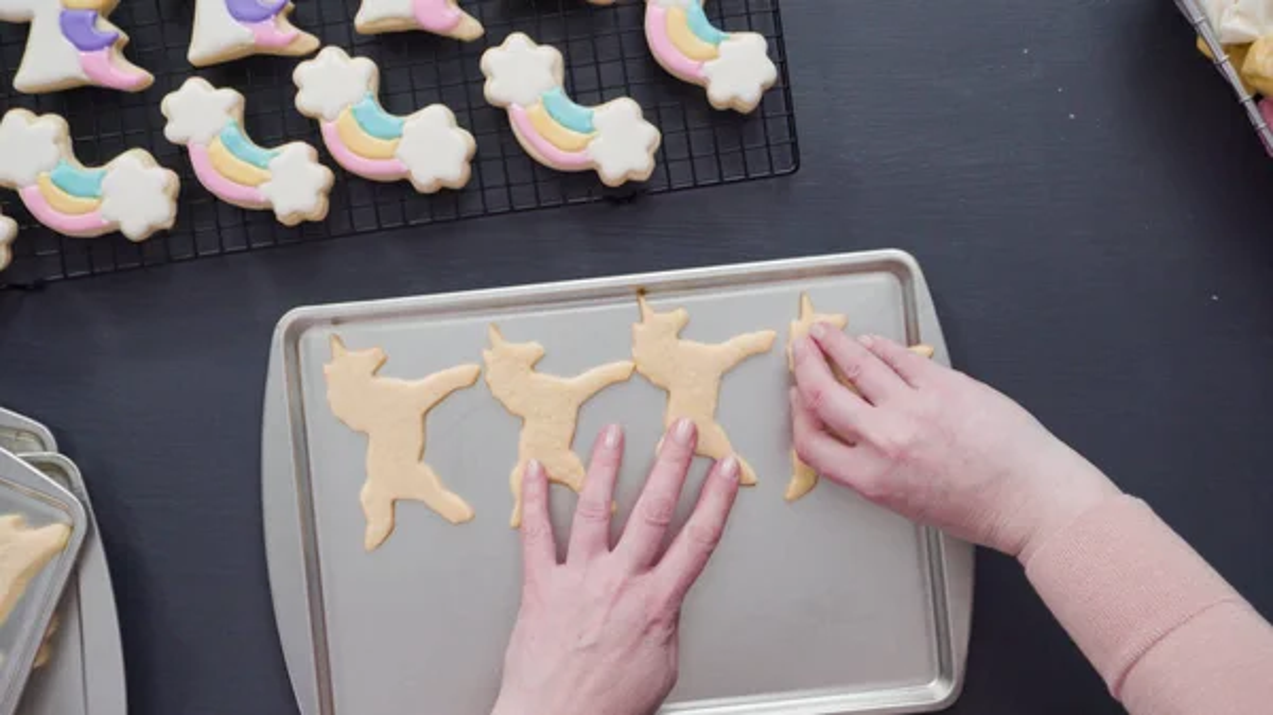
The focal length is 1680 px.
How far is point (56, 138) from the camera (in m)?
0.910
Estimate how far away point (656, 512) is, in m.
0.864
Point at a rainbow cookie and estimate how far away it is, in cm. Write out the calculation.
Position in the image: (565, 117)
Endpoints: (482, 56), (652, 172)
Size in pixels = sqrt((652 - 482)**2 + (172 - 56)**2) = 206 px
Physical size ~ 11.0 cm
Distance = focal length * physical size / size in pixels = 1680 * 11.0 / 206 = 89.7 cm
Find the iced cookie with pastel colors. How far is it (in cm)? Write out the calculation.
Position in the image: (378, 128)
Endpoints: (293, 73), (467, 181)
Size in pixels = sqrt((467 - 293)**2 + (181 - 73)**2) = 205 px
Physical size ~ 11.0 cm
Distance = focal length * physical size / size in pixels = 1680 * 11.0 / 205 = 90.1 cm
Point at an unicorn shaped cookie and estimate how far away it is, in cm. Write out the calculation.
Position in the image: (393, 433)
Endpoints: (370, 349), (444, 518)
Size in pixels = sqrt((444 - 370)**2 + (518 - 349)**2) = 184 px
Physical size ~ 10.0 cm
Distance = focal length * physical size / size in pixels = 1680 * 10.0 / 184 = 91.3 cm
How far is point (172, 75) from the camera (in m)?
0.933
